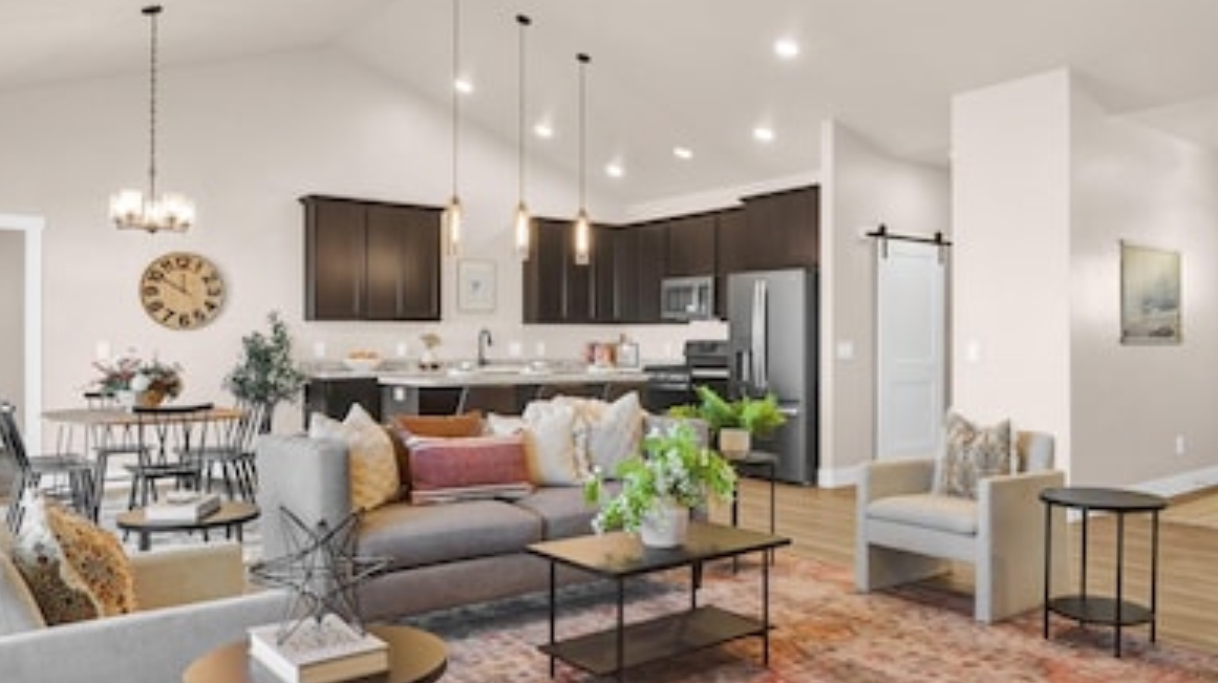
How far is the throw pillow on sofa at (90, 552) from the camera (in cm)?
239.2
